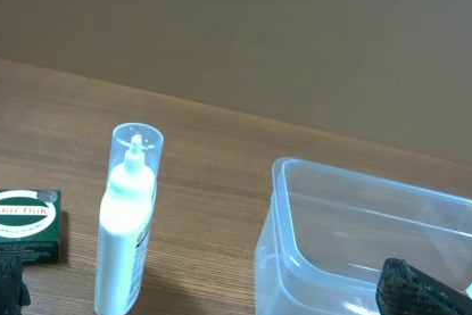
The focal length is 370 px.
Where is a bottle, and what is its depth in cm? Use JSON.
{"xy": [127, 201], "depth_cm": 21.1}
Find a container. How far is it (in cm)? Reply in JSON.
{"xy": [350, 220], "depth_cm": 32.9}
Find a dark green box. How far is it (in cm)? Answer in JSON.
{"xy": [14, 230], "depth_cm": 27.6}
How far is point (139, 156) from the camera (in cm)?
20.5
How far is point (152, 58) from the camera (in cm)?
58.2
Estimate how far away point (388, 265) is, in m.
0.09
